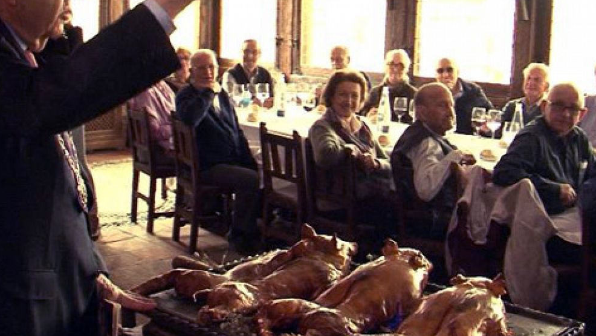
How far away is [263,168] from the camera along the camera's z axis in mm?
5082

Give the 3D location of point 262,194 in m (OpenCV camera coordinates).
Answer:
(-0.22, 0.16, 5.52)

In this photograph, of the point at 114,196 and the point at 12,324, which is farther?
the point at 114,196

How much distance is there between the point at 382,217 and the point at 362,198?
0.15 metres

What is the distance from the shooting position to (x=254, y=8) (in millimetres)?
9759

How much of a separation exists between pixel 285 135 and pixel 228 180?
31.6 inches

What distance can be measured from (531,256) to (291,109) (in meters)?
3.24

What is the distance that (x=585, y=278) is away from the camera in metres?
3.76

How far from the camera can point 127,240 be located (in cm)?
583

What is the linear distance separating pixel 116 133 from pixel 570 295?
621 cm

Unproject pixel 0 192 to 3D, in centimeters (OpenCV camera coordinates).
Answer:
(-44, 4, 131)

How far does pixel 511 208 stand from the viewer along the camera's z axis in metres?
4.08

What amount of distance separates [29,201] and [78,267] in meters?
0.16

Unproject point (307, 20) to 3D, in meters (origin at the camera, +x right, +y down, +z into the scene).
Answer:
(0.10, -1.51, 9.22)

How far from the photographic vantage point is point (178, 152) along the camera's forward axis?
5.69 metres

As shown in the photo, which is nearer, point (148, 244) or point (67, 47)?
point (67, 47)

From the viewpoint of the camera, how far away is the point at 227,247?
5.77 m

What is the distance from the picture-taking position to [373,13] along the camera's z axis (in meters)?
8.67

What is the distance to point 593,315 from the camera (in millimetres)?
3934

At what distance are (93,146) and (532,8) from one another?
4504mm

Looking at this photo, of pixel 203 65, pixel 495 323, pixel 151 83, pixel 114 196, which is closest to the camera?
pixel 151 83

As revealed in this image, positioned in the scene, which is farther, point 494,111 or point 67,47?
point 494,111

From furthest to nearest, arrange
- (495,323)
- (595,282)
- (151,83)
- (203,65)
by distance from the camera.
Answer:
1. (203,65)
2. (595,282)
3. (495,323)
4. (151,83)
